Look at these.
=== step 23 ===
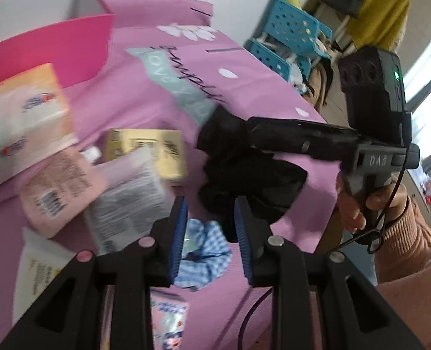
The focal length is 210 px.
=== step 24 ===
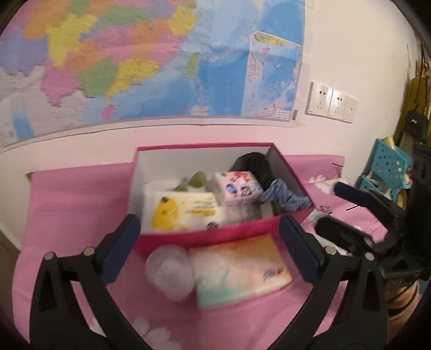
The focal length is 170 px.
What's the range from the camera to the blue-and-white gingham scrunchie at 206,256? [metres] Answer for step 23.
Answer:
It's roughly 0.163 meters from the lens.
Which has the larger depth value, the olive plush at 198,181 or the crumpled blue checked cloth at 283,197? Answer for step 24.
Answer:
Looks like the olive plush.
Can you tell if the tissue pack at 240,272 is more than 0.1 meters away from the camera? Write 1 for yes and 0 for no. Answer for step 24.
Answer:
1
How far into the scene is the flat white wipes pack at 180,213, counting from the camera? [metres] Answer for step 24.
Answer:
That's 0.227 meters.
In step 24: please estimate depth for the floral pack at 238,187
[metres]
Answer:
It's roughly 0.248 meters from the lens.
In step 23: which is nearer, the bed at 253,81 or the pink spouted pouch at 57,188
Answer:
The pink spouted pouch is nearer the lens.
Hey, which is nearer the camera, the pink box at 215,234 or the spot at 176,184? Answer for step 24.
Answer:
The pink box at 215,234 is closest.
